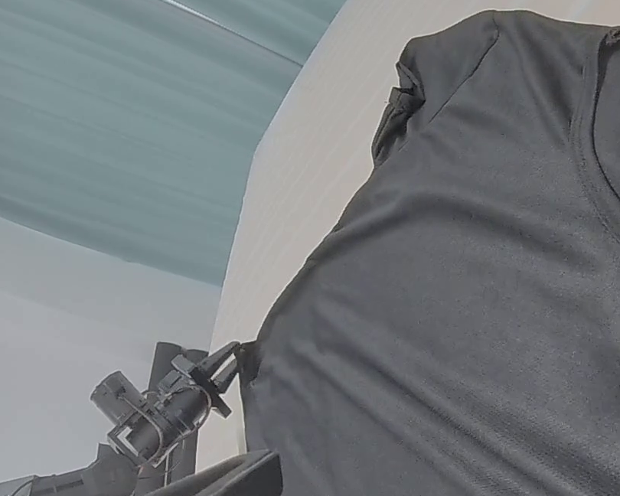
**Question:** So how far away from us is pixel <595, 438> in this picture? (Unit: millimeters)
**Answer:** Approximately 120 millimeters

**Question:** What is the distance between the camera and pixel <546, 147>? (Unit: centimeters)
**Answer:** Approximately 18.8 centimeters

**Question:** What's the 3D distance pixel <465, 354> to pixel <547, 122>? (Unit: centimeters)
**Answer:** Approximately 14.3 centimeters

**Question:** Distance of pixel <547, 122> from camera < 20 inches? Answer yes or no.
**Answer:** Yes

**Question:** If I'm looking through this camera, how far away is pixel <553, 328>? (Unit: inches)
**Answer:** Approximately 6.2 inches

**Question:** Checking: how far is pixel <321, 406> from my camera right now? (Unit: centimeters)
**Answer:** Approximately 36.0 centimeters

